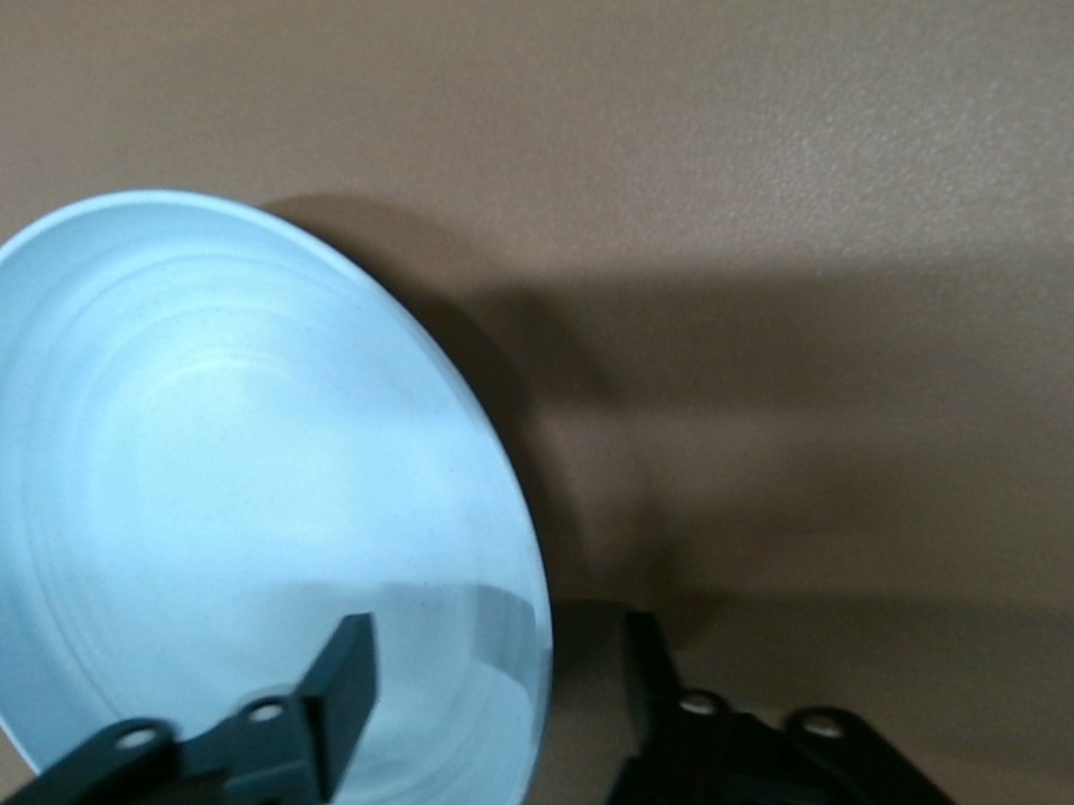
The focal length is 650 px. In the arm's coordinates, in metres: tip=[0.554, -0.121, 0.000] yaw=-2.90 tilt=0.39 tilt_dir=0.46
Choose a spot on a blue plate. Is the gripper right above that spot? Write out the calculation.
Blue plate: at (217, 502)
Going straight down, the gripper lands at: (503, 635)
Offset right in the picture ~ -0.094 m
Offset up in the picture ~ 0.024 m
Picture right, in the arm's axes = (cos(yaw), sin(yaw)) = (cos(-2.90), sin(-2.90)) = (-0.971, -0.239)
Picture up, in the arm's axes = (-sin(yaw), cos(yaw)) = (0.239, -0.971)
Move = offset right * picture right + offset up * picture up = -0.094 * (-0.971, -0.239) + 0.024 * (0.239, -0.971) = (0.097, -0.001) m
Goal = tip + move = (0.554, -0.121) + (0.097, -0.001) = (0.651, -0.122) m
Distance to move = sqrt(0.097**2 + (-0.001)**2) = 0.097 m
Lined up (within 0.02 m)? 0.097 >= 0.02, so no
